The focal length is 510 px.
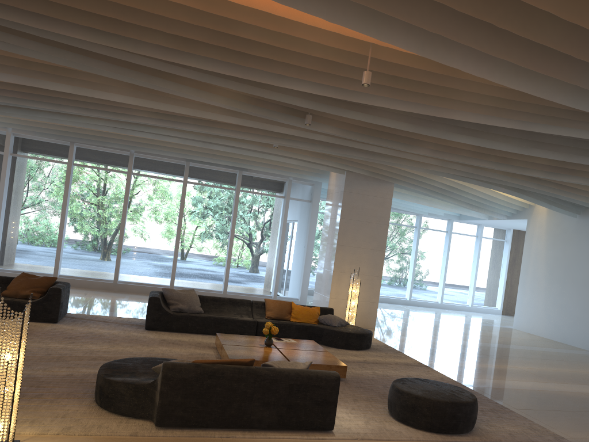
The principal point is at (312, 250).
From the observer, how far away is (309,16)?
4987 millimetres

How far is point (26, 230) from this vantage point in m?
12.4

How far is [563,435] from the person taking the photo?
5848 millimetres

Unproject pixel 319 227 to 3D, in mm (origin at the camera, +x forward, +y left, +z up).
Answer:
(18542, -267, 830)

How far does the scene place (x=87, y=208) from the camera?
12756mm

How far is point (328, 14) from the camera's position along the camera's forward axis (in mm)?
3905

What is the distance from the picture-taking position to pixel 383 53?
542cm

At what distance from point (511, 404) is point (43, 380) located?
5786mm

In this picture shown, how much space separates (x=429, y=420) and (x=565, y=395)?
3.76 meters

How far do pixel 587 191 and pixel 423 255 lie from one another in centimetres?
913

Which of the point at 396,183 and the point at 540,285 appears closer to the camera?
the point at 396,183

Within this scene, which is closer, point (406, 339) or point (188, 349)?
point (188, 349)

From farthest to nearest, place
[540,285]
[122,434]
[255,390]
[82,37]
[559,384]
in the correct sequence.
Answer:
[540,285] → [559,384] → [82,37] → [255,390] → [122,434]

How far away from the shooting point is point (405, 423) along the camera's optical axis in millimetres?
5418

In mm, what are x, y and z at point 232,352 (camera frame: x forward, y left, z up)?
(6792, 1066, -1358)

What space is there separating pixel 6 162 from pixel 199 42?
904cm

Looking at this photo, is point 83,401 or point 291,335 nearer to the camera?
point 83,401

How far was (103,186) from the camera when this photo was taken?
12834 millimetres

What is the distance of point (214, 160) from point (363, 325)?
5.48 m

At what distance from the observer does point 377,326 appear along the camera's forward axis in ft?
41.8

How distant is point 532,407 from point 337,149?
5.22 metres

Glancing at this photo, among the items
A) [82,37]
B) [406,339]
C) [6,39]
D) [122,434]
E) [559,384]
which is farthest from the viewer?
[406,339]

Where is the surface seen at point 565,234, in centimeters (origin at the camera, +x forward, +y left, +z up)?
(1464, -726, 46)
